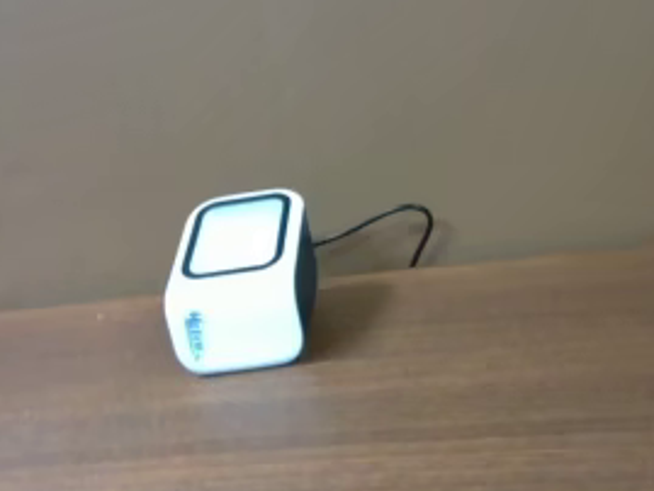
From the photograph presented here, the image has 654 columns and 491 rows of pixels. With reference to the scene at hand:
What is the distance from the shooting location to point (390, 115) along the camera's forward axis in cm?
62.3

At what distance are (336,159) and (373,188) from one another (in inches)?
1.47

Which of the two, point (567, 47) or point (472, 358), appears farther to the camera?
point (567, 47)

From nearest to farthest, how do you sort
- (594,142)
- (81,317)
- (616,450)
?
1. (616,450)
2. (594,142)
3. (81,317)

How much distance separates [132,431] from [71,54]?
1.030ft

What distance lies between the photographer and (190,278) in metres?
0.561

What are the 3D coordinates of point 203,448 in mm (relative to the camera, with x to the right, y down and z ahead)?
(-70, 120, 481)

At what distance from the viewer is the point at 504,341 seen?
1.677ft

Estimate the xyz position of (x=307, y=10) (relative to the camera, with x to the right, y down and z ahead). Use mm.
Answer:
(-11, -175, 608)

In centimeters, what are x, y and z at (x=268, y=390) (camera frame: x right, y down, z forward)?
(-3.5, 9.4, 52.5)

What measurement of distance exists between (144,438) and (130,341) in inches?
5.82

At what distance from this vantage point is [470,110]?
0.606 m

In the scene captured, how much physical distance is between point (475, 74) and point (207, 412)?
0.310 meters

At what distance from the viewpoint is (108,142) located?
0.693 meters

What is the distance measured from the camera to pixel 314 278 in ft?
1.952

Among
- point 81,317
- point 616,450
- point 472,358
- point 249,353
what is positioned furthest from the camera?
point 81,317

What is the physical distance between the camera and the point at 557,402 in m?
0.433

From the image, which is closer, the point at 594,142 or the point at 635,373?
the point at 635,373

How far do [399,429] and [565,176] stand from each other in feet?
0.878

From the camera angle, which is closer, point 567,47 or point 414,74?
point 567,47

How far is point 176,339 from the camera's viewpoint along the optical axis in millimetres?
557

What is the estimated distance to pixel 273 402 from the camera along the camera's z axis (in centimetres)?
51.1

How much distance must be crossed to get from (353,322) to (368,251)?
0.342 feet
